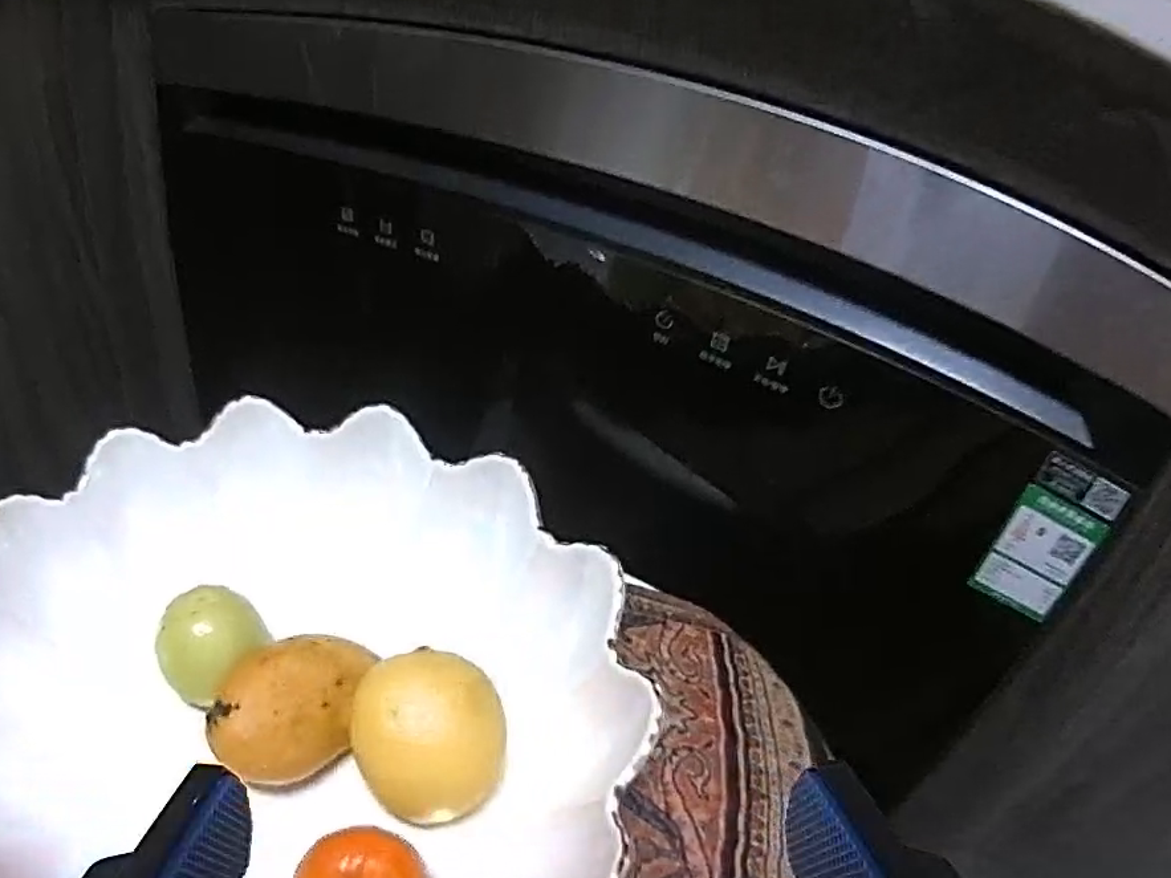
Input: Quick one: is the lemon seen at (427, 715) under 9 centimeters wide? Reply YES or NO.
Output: YES
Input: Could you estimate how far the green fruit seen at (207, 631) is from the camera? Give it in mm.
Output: 300 millimeters
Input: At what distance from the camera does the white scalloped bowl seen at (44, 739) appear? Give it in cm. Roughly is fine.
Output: 29 centimeters
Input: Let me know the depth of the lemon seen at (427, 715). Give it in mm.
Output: 279 millimeters
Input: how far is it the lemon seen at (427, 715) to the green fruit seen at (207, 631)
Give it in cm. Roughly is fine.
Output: 9 centimeters
